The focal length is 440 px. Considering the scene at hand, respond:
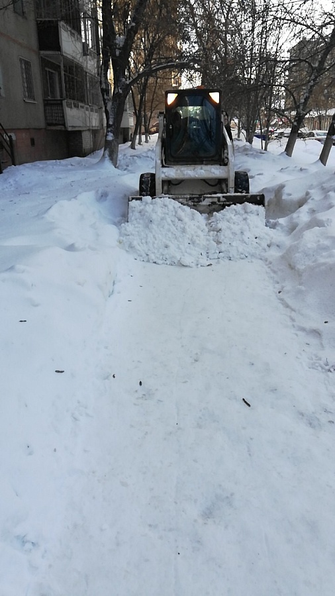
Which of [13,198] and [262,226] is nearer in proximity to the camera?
[262,226]

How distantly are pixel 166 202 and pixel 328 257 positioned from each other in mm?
3395

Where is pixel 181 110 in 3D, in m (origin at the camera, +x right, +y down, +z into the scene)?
(0.29, -4.00, 9.41)

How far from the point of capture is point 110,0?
48.6 ft

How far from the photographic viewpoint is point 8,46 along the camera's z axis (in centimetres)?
1670

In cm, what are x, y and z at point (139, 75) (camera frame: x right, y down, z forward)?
(-103, -815, 1608)

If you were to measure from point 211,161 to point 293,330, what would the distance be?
568 centimetres

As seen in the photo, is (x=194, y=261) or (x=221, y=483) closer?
(x=221, y=483)

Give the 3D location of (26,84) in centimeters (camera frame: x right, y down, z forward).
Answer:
(-599, -908, 1870)

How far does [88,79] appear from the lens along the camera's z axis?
2697cm

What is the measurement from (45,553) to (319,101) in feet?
116

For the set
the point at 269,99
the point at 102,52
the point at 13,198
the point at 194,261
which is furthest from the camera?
the point at 269,99

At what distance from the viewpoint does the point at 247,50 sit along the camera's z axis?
16.8 metres

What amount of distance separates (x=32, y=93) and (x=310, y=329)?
18.7 m

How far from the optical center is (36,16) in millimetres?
18828

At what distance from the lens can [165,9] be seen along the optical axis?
16.0 metres

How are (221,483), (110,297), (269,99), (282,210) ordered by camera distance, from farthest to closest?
(269,99), (282,210), (110,297), (221,483)

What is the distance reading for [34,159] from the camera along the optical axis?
19.4 meters

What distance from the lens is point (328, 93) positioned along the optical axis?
23.7 metres

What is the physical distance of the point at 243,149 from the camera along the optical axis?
20391 millimetres

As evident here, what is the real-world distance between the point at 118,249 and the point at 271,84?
13.1m

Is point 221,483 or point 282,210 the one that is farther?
point 282,210

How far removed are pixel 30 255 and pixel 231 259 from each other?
10.8 feet
